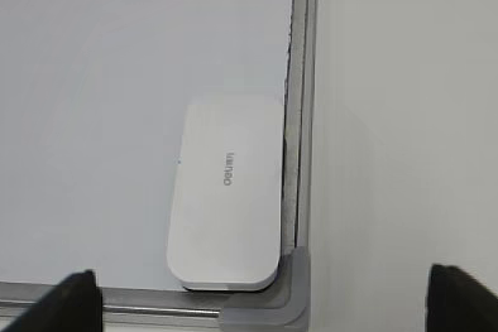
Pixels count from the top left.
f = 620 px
Tell me how much farther the gripper must advance to line up with the eraser at column 226, row 192. (in mm) Use a full sentence.
Answer:
The approach-axis offset between the TCP and the eraser at column 226, row 192 is 230 mm.
Do I correct left or right to get aligned with the eraser at column 226, row 192? Use a full sentence.
Answer:
With the gripper as reference, the eraser at column 226, row 192 sits to the left.
